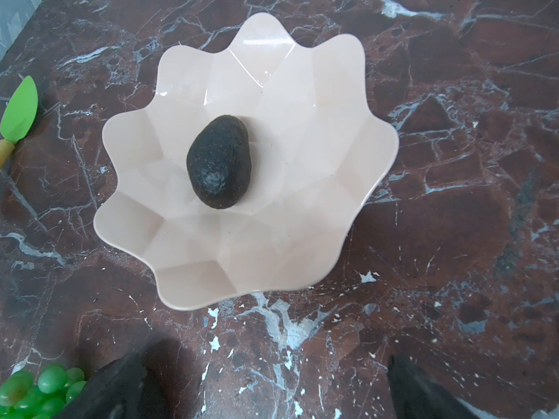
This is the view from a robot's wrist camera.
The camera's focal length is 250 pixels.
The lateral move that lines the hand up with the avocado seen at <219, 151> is 1.3in to the left.
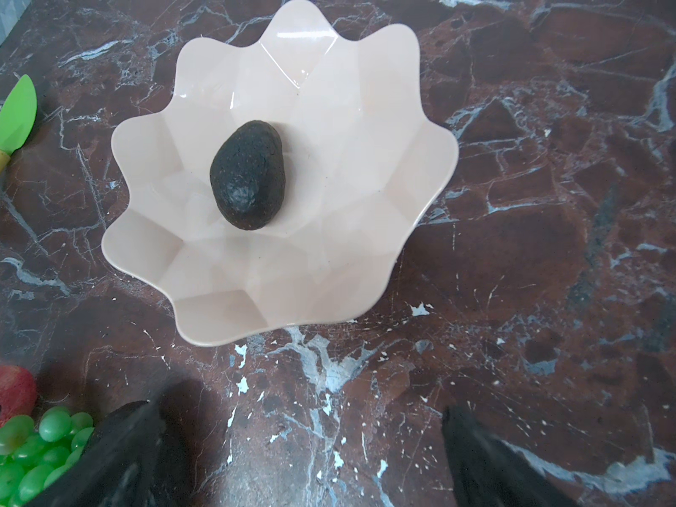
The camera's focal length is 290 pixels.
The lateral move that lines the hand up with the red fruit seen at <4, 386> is 9.2in to the left.
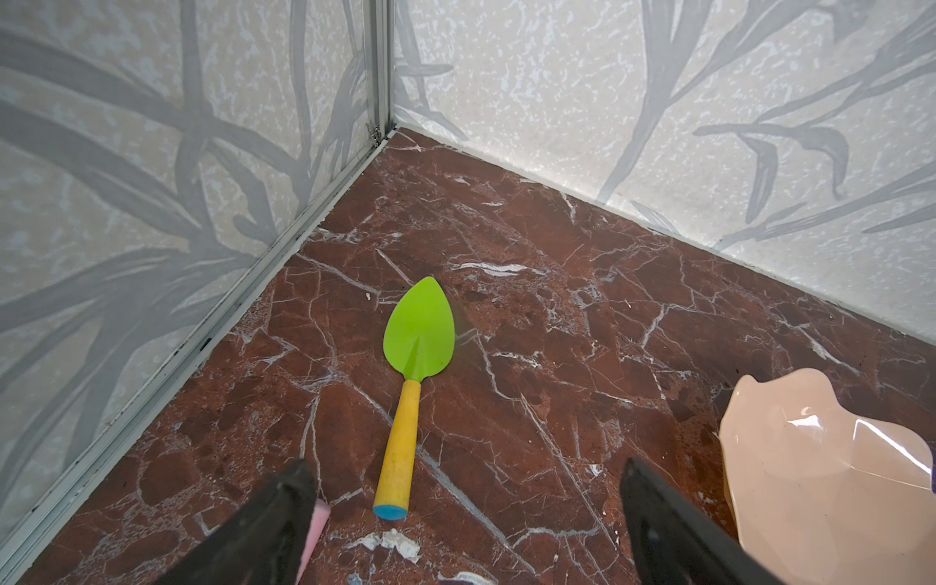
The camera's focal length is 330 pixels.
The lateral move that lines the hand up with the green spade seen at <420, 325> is 1.7in to the left.
